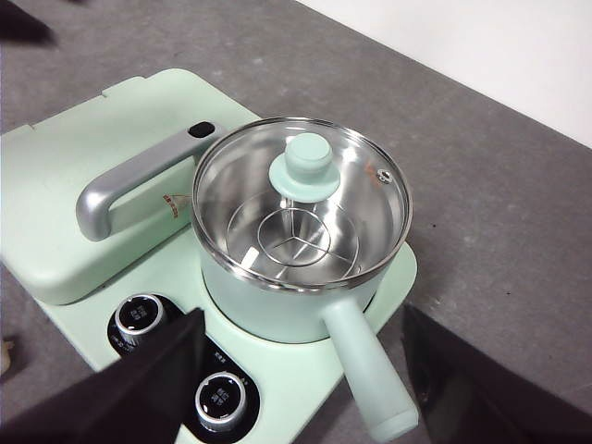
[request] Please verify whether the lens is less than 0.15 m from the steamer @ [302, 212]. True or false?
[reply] false
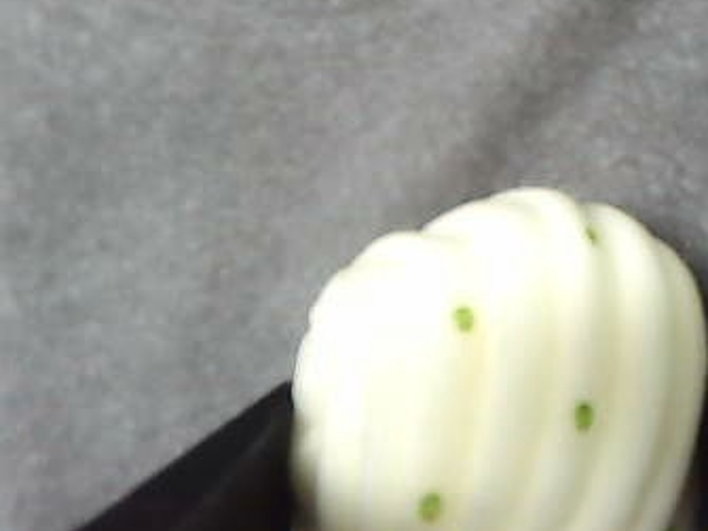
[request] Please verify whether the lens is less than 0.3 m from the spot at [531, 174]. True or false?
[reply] true
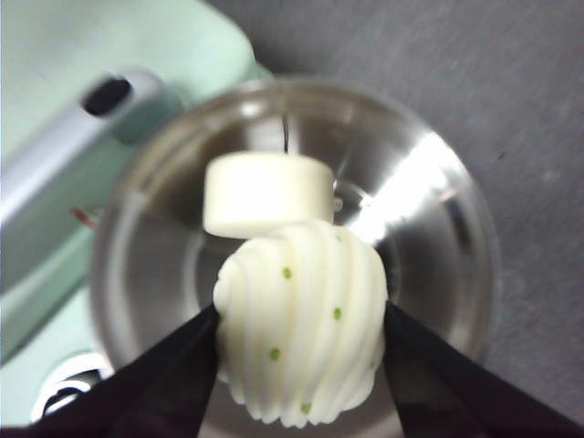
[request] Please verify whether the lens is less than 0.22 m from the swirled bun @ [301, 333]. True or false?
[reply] true
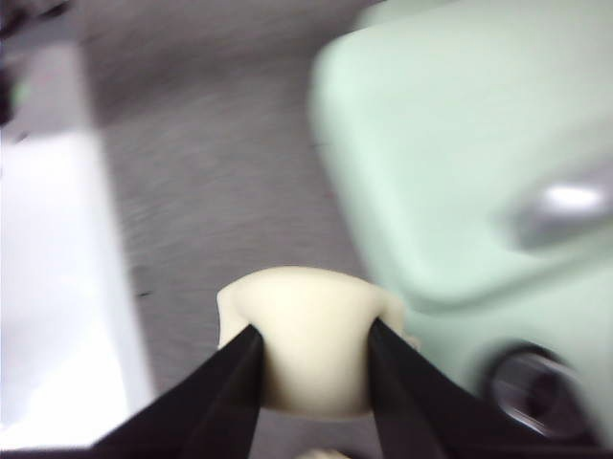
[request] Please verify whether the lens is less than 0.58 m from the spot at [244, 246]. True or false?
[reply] true
